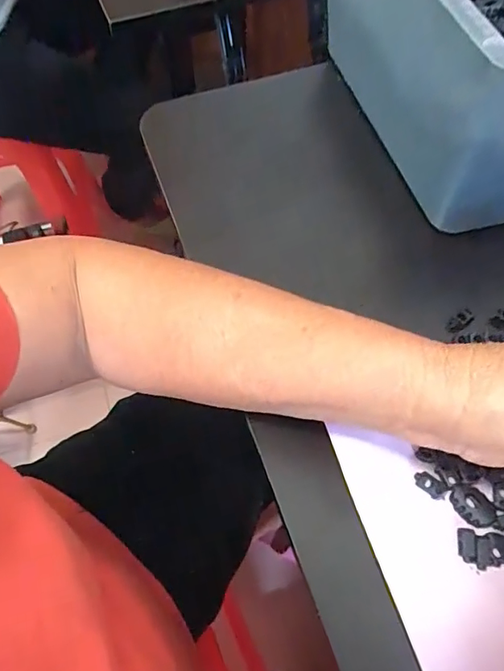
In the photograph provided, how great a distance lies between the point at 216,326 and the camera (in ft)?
0.849

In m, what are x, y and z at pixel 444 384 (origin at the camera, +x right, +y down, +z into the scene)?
(0.080, 0.021, 0.216)

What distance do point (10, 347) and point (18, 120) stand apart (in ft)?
2.593

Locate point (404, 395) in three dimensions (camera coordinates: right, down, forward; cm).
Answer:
(6.6, 2.6, 22.4)

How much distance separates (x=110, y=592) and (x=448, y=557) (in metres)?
0.176

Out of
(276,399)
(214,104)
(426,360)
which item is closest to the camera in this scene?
(426,360)

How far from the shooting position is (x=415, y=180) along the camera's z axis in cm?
38.9

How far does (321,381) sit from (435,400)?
5.0 centimetres

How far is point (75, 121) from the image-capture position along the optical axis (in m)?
0.912

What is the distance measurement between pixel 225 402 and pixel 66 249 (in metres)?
0.133

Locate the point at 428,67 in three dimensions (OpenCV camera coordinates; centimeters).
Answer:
(11.8, -18.1, 35.1)

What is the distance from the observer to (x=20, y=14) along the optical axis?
0.827 metres

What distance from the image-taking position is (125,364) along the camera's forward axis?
0.907ft

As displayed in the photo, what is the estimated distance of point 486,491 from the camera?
0.902 feet

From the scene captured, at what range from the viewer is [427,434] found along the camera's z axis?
0.760 feet

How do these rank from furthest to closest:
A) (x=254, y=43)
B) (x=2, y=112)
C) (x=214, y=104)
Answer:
(x=2, y=112)
(x=254, y=43)
(x=214, y=104)

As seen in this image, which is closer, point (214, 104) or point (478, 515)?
point (478, 515)

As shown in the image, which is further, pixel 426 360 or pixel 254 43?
pixel 254 43

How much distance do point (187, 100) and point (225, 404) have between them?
31.0 centimetres

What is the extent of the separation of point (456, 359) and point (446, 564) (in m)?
0.117

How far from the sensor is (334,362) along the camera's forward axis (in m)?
0.237

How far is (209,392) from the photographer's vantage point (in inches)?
10.71
